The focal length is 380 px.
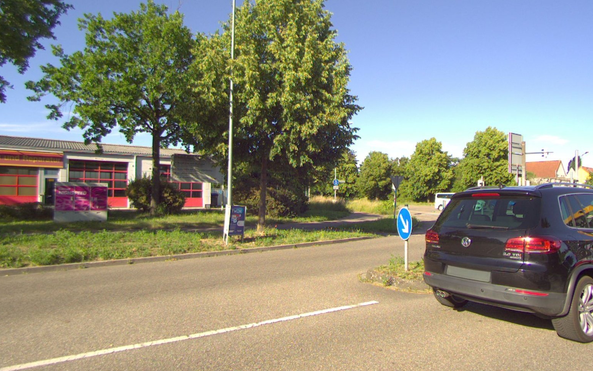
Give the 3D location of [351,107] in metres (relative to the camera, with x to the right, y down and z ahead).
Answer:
(1.95, -2.67, 13.35)

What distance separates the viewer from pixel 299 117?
1212cm

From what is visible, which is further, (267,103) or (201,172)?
(201,172)

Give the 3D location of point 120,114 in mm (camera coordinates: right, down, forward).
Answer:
(-7656, -2980, 16489)

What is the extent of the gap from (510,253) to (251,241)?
347 inches

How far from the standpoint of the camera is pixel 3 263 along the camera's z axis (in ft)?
26.3

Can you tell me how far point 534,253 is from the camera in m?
3.86

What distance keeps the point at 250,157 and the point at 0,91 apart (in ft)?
23.8

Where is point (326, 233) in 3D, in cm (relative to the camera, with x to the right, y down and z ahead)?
(114, 175, 1429)

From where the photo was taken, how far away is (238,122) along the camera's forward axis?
12.5m

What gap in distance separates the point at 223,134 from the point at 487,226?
9534 mm

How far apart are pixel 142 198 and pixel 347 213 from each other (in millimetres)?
15049

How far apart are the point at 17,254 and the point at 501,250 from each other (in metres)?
9.53

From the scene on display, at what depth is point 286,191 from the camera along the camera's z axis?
22.6 metres

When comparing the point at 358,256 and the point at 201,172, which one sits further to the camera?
the point at 201,172

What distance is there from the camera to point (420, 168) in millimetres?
67696

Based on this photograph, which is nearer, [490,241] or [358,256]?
[490,241]

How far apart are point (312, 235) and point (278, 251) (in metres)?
3.03

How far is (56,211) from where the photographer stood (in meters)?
15.9

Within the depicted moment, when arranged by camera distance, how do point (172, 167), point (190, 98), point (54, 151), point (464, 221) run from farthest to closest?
point (54, 151) > point (172, 167) > point (190, 98) > point (464, 221)

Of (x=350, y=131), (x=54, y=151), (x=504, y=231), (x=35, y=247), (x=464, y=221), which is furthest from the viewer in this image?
(x=54, y=151)

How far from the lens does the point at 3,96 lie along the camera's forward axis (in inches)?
409

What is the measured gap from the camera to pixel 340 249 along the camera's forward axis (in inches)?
432
